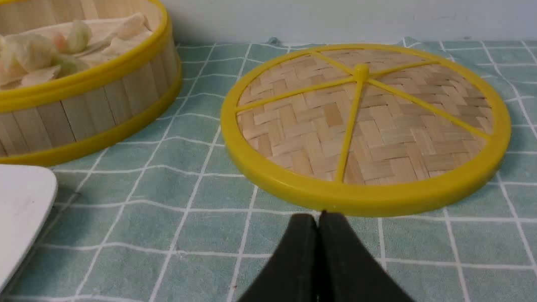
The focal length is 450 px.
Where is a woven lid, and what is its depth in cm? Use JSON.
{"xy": [373, 141], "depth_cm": 36.2}
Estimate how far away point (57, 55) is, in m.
0.44
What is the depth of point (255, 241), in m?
0.31
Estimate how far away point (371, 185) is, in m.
0.33
